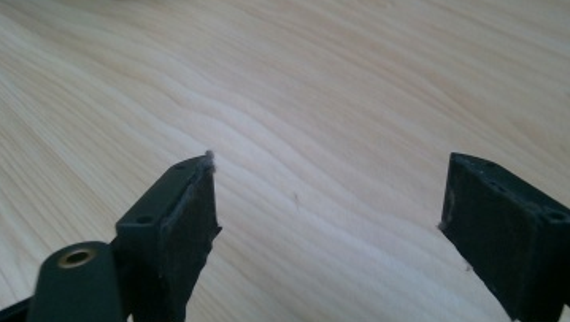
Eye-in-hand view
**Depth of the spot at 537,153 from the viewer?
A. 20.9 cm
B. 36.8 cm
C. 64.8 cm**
A

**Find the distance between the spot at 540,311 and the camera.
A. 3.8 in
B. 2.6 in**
B

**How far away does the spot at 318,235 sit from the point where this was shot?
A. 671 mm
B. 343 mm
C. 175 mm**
C

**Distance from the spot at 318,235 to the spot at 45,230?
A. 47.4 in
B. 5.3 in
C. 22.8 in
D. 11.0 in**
B

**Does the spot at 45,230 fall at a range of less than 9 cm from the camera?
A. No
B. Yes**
A

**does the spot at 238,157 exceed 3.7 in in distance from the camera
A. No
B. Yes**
B

